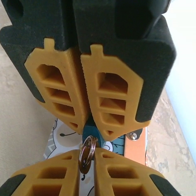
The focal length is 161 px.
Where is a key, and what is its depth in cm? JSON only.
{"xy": [86, 160], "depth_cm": 8.3}
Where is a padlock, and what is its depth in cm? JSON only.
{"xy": [91, 132], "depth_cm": 8.8}
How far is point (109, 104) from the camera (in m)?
0.07
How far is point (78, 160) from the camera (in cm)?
7.8
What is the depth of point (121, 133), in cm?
8.0
